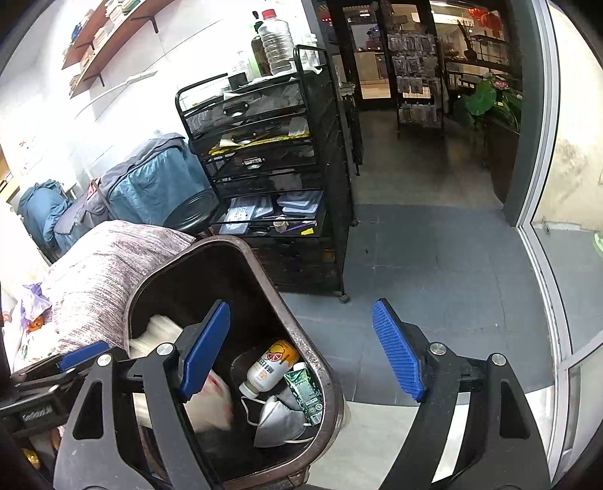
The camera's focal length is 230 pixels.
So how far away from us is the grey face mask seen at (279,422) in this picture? It's about 31.1 cm away.
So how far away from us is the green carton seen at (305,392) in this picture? It's about 36.1 cm away.
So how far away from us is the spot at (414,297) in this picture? It's about 85.2 cm away.
